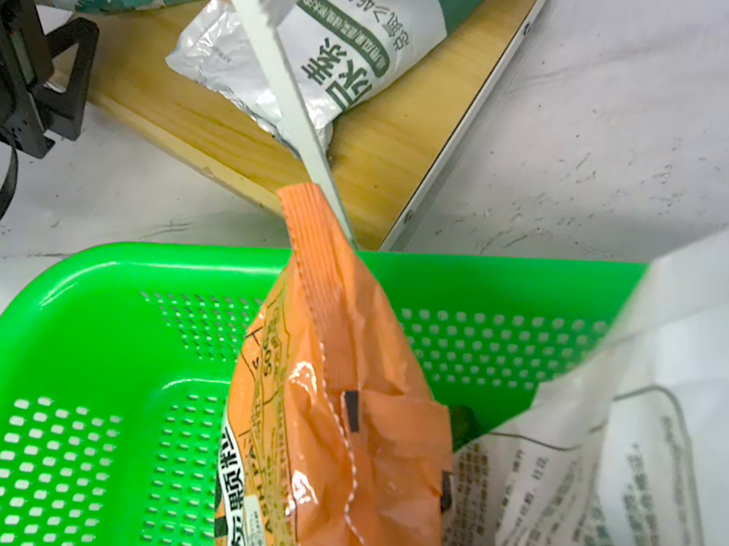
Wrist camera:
Does this frame include the green basket?
Yep
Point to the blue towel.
Can't see any blue towel
Does the orange fertilizer bag at pixel x=337, y=474 appear closer to the camera than the surface at x=639, y=66 in this picture?
Yep
